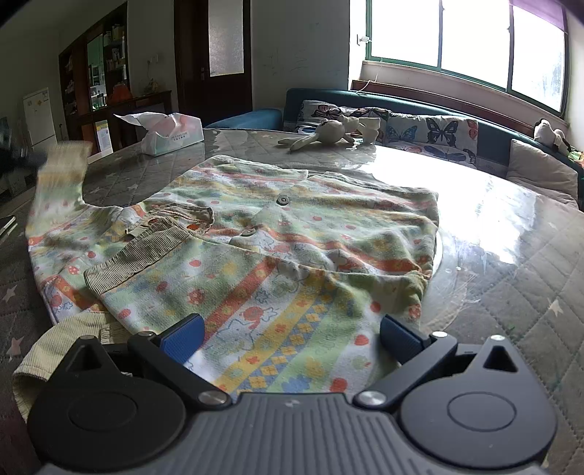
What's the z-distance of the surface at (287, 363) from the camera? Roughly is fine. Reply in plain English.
The z-distance from the camera to the surface at (287, 363) is 0.13 m.
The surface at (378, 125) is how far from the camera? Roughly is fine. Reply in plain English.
Along the camera's viewing axis, the surface at (378, 125) is 0.52 m out.
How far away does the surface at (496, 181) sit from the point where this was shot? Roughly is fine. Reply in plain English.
The distance from the camera to the surface at (496, 181) is 0.40 m.
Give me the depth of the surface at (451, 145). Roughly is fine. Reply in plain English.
In this image, the depth of the surface at (451, 145) is roughly 1.33 m.
